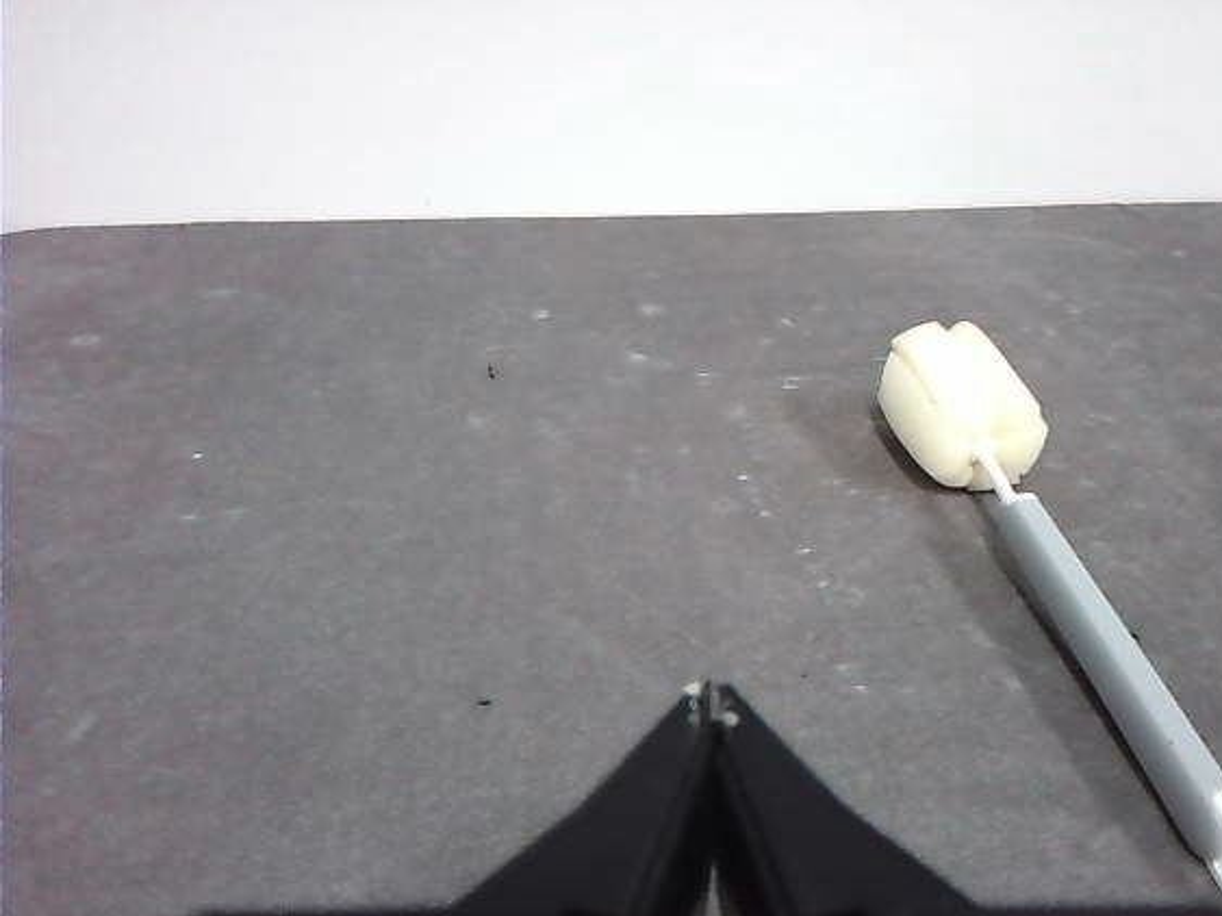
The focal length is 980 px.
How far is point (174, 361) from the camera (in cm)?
50.3
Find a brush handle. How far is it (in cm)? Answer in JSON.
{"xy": [1188, 780], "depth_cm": 26.2}
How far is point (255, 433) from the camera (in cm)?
44.2
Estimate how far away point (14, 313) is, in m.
0.550
